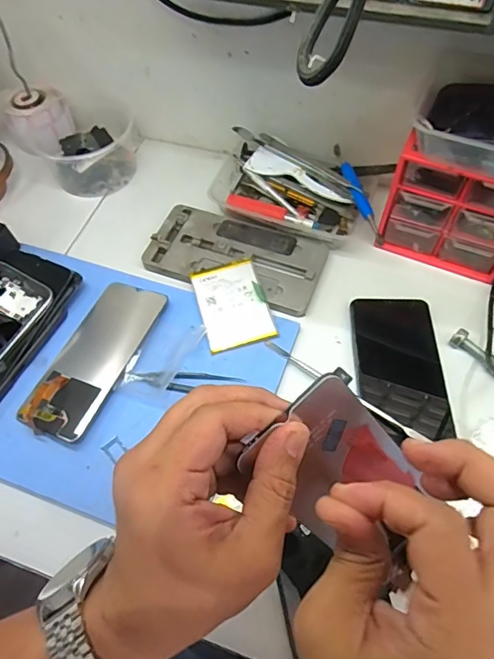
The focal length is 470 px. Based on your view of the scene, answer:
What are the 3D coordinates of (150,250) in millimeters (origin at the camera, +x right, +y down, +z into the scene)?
(-101, -83, 495)

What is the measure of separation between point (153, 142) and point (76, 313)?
281 mm

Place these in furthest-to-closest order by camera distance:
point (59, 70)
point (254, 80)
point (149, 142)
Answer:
point (149, 142)
point (59, 70)
point (254, 80)

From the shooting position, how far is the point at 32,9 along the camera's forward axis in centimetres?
49.3

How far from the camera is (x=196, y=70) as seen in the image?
51.2 centimetres

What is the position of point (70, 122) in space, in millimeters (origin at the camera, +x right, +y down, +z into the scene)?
(-220, -259, 590)

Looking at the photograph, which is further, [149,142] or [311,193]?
[149,142]

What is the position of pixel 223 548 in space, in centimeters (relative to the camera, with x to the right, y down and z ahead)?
(-1.1, 9.9, 21.3)

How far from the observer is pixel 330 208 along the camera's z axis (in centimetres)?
52.4

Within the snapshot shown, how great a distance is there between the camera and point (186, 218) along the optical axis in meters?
0.521

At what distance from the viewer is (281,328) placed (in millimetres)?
444

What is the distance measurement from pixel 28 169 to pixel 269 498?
53.3 cm

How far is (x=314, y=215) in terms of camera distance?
529 mm

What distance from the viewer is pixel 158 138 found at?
2.030 feet

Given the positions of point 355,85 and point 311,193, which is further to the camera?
point 311,193

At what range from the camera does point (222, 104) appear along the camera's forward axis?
0.530 meters

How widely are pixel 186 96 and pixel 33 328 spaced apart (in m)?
0.321

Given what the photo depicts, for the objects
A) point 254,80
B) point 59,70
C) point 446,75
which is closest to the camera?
point 446,75

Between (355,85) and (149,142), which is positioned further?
(149,142)

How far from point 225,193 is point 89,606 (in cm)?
40.7

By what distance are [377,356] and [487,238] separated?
6.13 inches

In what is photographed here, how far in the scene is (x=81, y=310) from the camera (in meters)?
0.462

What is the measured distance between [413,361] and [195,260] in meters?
0.234
